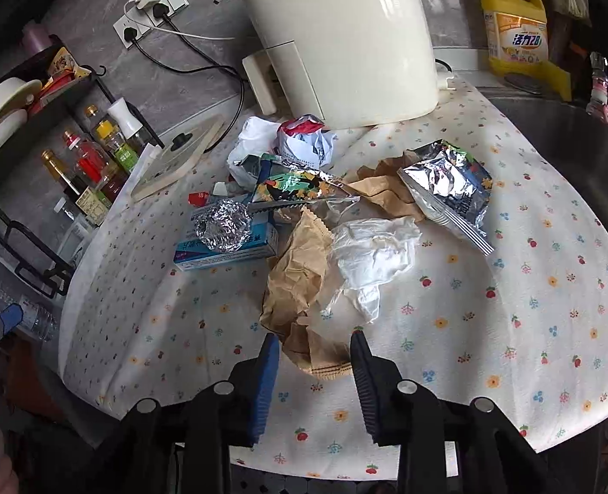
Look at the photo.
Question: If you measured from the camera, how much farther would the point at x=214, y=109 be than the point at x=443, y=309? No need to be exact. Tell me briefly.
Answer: It's 37 cm deeper.

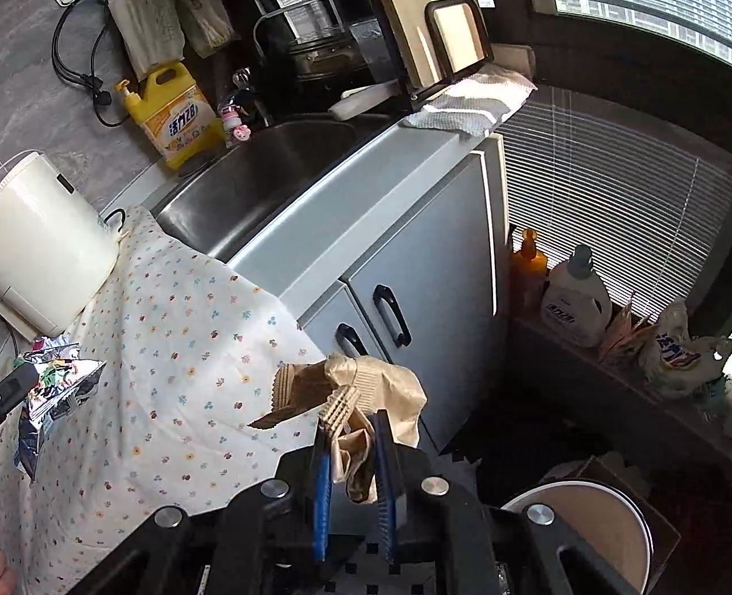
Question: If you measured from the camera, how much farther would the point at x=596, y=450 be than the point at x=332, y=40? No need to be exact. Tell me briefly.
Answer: It's 41 cm deeper.

